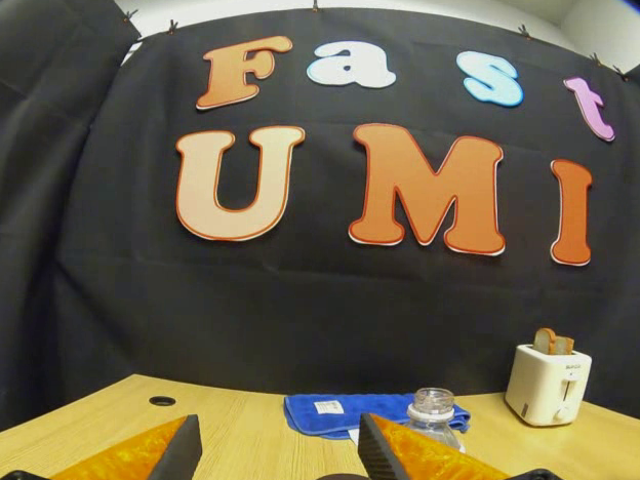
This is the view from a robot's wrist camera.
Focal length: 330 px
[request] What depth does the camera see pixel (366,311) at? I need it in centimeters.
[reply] Approximately 66.6 cm.
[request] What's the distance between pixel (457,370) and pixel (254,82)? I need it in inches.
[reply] Approximately 38.3 in.
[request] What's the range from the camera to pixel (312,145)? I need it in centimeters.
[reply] Approximately 75.0 cm.
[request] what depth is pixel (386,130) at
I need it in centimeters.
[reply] Approximately 74.8 cm.
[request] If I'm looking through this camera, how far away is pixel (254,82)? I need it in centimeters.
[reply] Approximately 79.8 cm.
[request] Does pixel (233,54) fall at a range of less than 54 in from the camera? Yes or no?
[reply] Yes.
